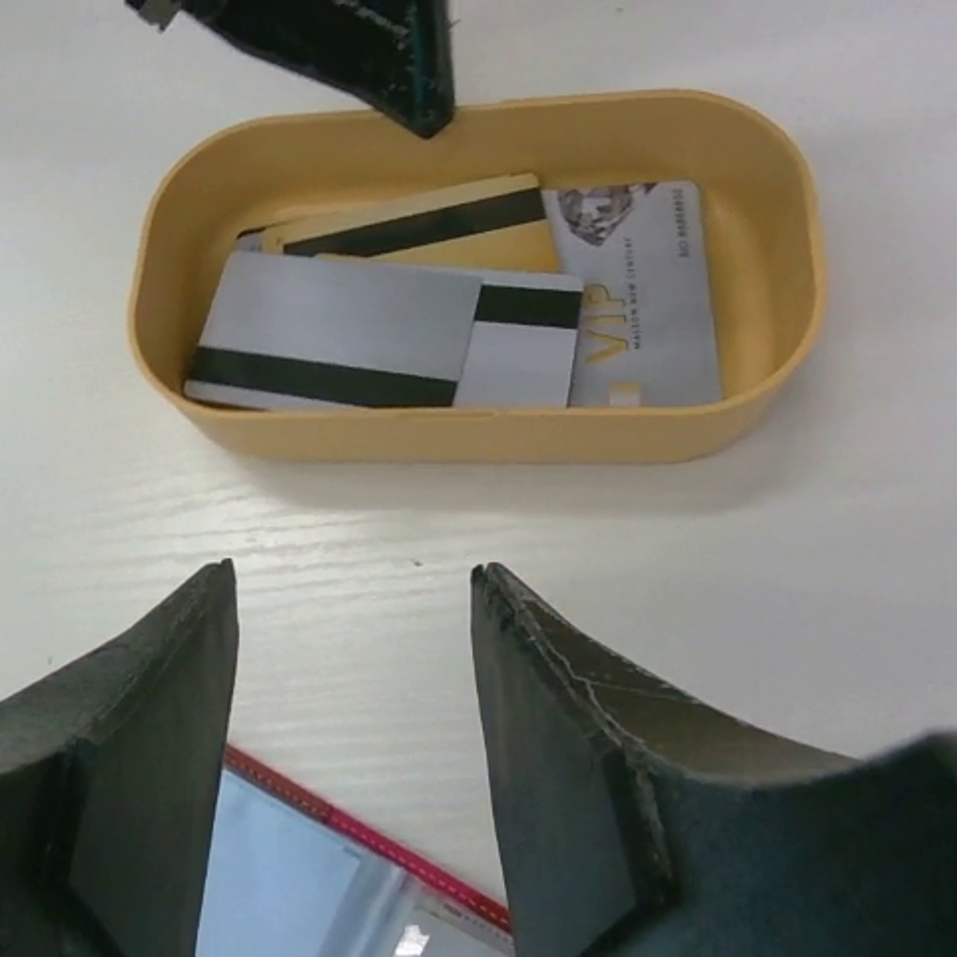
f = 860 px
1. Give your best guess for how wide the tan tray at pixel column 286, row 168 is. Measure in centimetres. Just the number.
10.7
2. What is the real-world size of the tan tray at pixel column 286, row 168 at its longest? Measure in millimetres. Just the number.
195
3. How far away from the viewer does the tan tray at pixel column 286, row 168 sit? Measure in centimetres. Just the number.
28.3
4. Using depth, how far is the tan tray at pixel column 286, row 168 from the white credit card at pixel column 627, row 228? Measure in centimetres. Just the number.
11.1
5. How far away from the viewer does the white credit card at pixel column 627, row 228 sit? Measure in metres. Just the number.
0.269
